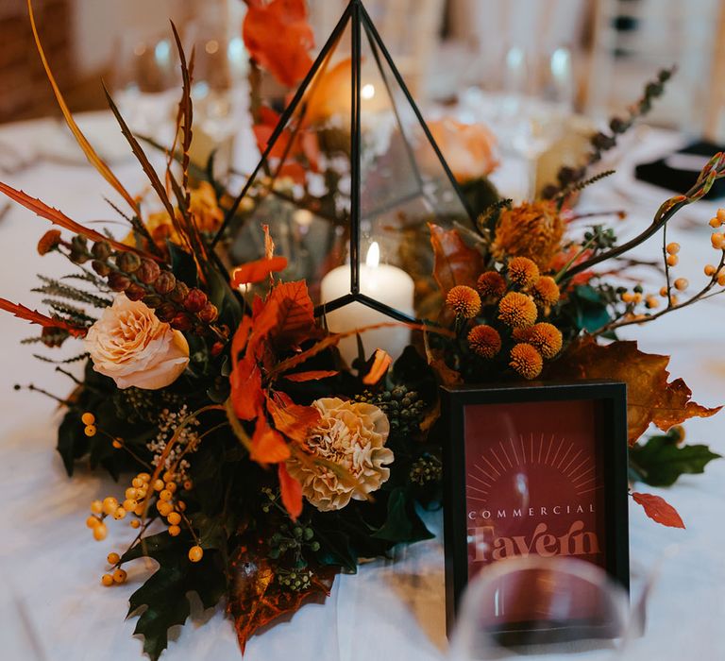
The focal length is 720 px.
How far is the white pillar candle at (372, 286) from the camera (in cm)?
64.9
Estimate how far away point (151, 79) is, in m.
1.426
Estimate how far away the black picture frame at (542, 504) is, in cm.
50.3
